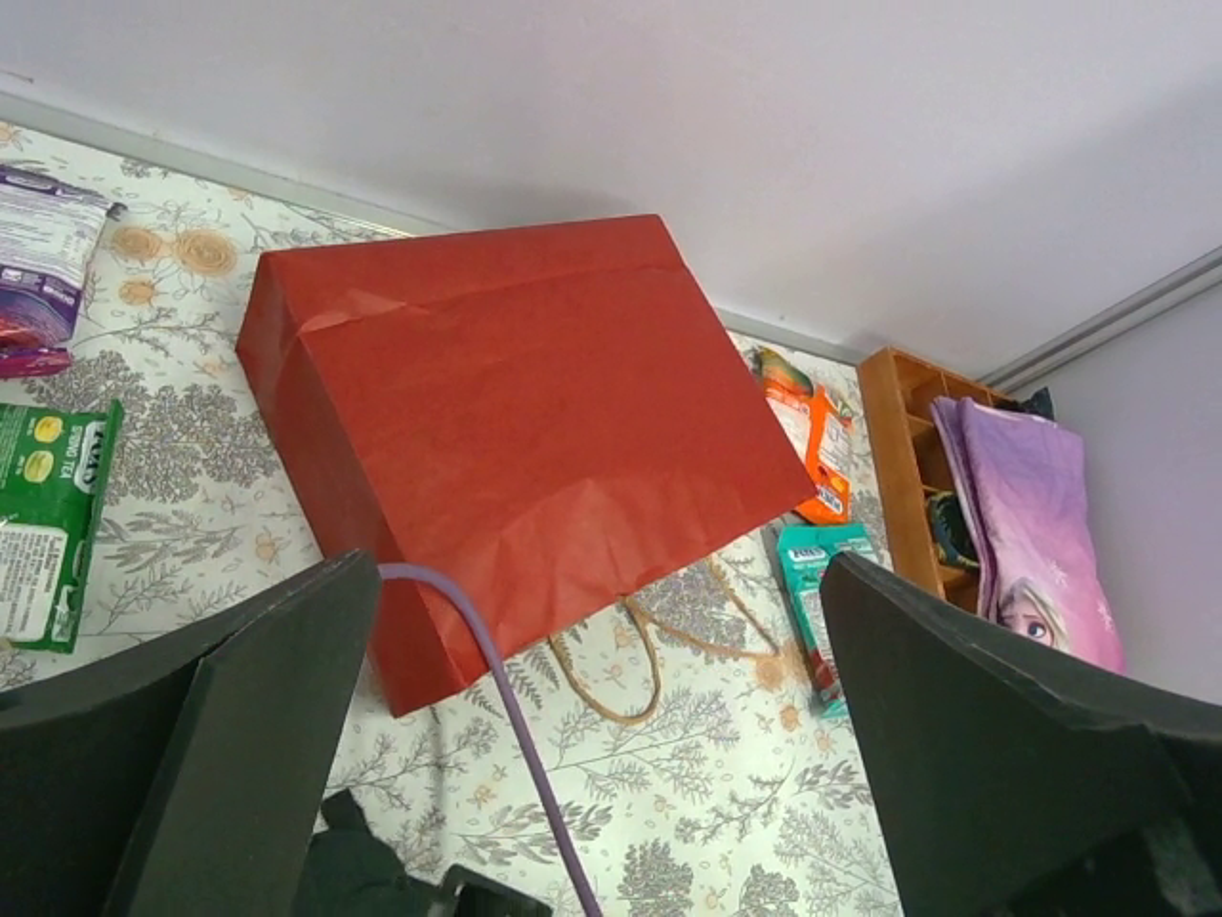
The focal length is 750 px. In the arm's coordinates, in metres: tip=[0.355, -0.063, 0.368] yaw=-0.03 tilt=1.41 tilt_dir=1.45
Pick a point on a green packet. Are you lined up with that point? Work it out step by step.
Green packet: at (58, 453)
Spot straight below the gripper: (290, 763)
Offset right in the image ≈ -0.154 m
Offset up in the image ≈ 0.145 m
Image right, in the arm's axes = (cos(yaw), sin(yaw)) = (cos(-0.03), sin(-0.03)) = (1.000, -0.030)
Image up, in the arm's axes = (-sin(yaw), cos(yaw)) = (0.030, 1.000)
Move = offset right × image right + offset up × image up = -0.154 × (1.000, -0.030) + 0.145 × (0.030, 1.000) = (-0.150, 0.150) m
Goal = tip + move = (0.355, -0.063) + (-0.150, 0.150) = (0.205, 0.087) m
Length of the move = √((-0.150)² + 0.150²) = 0.212 m
Lined up (within 0.02 m)? 0.212 ≥ 0.02, so no
